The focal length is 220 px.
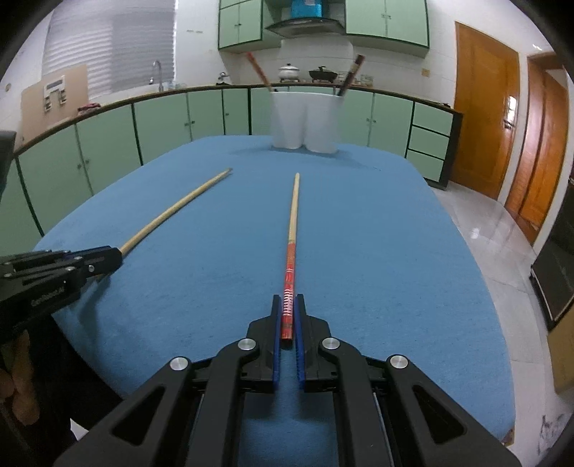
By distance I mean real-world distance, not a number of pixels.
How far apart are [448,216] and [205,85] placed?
276.1cm

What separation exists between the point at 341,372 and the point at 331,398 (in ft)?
0.132

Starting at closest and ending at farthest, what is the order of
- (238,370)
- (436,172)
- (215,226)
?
(238,370) → (215,226) → (436,172)

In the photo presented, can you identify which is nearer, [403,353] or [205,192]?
[403,353]

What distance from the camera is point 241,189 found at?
0.262m

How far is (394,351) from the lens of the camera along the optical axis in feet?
0.346

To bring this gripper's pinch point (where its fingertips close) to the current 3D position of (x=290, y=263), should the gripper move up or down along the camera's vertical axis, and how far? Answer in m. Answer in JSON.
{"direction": "up", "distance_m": 0.024}

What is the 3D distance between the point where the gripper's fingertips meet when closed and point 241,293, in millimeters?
33

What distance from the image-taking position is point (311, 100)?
1.151 ft

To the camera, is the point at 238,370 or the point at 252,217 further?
the point at 252,217

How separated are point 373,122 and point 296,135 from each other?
1692 millimetres

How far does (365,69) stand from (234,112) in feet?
4.951

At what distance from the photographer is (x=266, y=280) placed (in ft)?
0.489

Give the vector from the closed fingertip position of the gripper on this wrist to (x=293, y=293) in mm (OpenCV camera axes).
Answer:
(3, -6, 6)

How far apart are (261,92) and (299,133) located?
2060mm

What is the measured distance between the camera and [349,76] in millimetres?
293

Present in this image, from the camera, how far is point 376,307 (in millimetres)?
131

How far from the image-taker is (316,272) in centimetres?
15.6

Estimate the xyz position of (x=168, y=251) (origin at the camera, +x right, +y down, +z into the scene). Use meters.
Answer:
(-0.101, 0.005, 0.169)

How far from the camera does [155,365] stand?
0.307 feet

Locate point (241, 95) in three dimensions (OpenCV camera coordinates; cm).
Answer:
(-47.6, -157.2, 189.9)

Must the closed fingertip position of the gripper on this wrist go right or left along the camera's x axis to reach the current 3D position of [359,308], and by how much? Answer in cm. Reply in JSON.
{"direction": "right", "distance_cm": 4.5}

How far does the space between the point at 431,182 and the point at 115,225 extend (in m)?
2.228

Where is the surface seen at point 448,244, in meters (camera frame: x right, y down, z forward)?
(0.168, -0.001, 0.186)

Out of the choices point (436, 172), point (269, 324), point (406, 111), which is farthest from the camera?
point (436, 172)

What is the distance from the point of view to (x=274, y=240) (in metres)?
0.183

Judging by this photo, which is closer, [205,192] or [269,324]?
[269,324]
